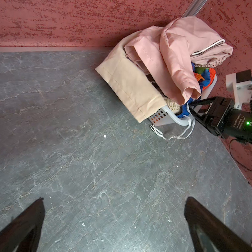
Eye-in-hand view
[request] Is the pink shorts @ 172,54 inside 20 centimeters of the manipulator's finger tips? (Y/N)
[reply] N.
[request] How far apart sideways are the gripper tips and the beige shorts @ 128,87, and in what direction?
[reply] 3.8 centimeters right.
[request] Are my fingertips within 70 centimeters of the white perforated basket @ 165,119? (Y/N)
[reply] Y.
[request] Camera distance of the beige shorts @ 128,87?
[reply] 35.0 centimeters.
